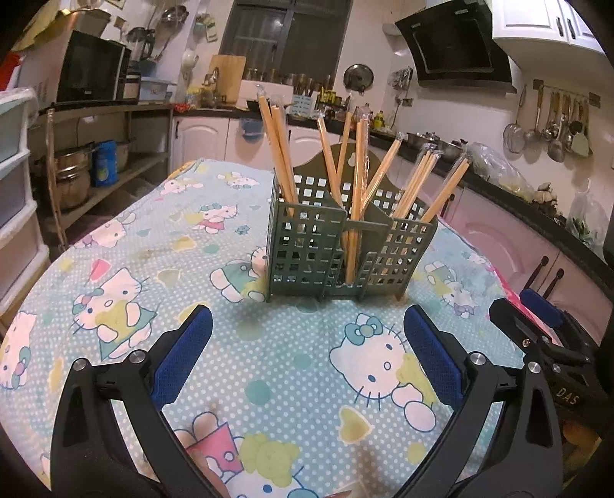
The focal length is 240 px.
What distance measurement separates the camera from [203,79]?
5.228 feet

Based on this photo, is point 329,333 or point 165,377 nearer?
point 165,377

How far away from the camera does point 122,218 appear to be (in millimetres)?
297

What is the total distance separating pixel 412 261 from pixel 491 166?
56.1 cm

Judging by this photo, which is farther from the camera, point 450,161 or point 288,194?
point 450,161

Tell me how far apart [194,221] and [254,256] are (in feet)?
0.42

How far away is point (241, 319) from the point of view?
0.21 m

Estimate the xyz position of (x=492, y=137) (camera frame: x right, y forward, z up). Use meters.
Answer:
(1.035, 0.915, 0.596)

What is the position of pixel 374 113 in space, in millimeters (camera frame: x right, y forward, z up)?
(655, 1965, 1265)

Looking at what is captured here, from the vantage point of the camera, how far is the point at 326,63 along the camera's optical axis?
5.905 ft

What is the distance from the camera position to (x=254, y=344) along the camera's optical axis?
0.19 metres

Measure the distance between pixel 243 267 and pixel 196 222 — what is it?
0.13 metres

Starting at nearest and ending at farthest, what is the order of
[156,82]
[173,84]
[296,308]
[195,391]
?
[195,391]
[296,308]
[156,82]
[173,84]

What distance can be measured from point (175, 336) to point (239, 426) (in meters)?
0.10

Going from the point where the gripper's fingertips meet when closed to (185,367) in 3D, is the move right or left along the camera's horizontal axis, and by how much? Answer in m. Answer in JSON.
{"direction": "left", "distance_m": 0.049}

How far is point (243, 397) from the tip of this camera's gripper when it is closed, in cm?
9.1

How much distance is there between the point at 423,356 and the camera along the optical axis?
0.276ft

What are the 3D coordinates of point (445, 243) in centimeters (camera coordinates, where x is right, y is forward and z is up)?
(32.7, 49.1, 0.2)

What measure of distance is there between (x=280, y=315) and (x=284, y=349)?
0.04 m

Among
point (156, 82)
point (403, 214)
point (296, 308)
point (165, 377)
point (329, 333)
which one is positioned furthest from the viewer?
point (156, 82)

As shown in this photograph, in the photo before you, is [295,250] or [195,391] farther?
[295,250]

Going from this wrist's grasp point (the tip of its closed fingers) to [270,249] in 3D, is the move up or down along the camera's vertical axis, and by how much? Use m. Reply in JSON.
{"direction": "up", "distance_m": 0.030}

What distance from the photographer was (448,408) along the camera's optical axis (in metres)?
0.15

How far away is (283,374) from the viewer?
0.553 ft

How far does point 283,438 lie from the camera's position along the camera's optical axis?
0.12 m

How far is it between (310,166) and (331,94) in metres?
2.08

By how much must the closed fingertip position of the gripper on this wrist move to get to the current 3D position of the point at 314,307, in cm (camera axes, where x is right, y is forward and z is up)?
(0.8, 11.5, -3.2)
